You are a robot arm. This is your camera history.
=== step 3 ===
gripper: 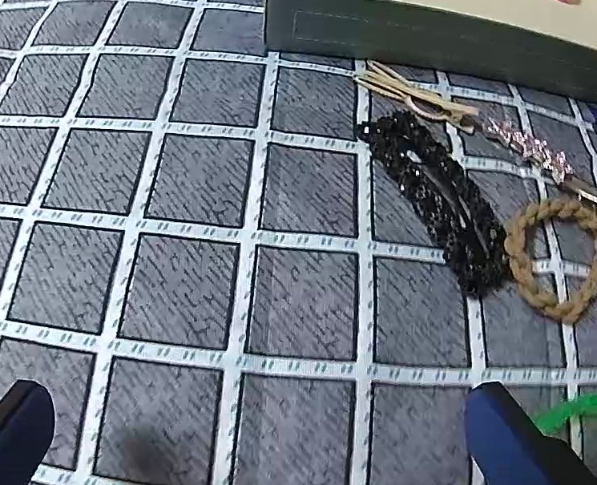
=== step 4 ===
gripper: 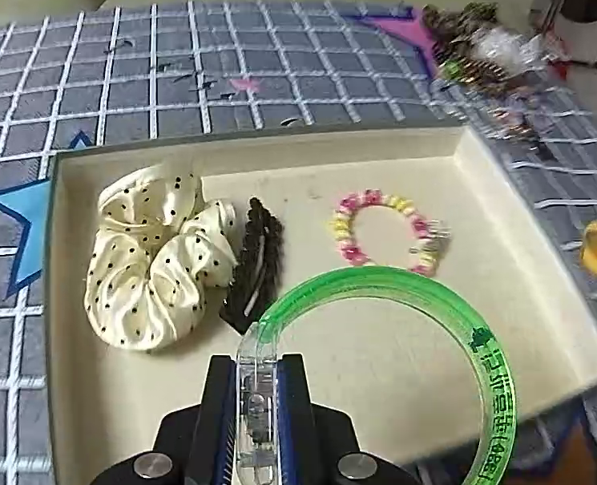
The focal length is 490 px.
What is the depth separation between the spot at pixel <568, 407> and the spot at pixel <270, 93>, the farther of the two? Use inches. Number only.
5.6
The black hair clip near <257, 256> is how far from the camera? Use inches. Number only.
10.2
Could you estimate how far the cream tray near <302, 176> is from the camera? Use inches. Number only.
12.9
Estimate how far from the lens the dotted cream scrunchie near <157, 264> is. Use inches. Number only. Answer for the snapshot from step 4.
9.2
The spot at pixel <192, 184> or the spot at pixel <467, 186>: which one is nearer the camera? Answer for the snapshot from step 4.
spot at pixel <192, 184>
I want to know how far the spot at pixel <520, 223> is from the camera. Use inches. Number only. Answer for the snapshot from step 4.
12.2
